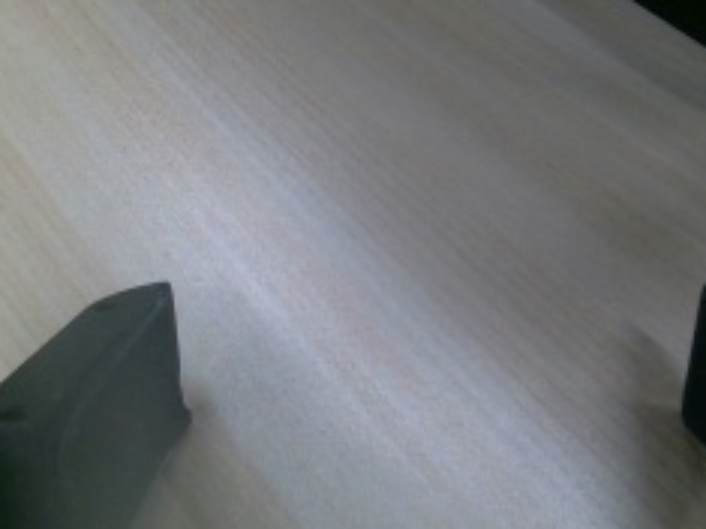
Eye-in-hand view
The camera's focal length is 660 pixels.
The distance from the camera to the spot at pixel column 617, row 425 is 10cm.
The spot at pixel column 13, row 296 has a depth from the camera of 12cm.
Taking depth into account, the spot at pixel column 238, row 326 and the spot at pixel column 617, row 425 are 6cm apart.
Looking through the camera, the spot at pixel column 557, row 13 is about 15cm away.
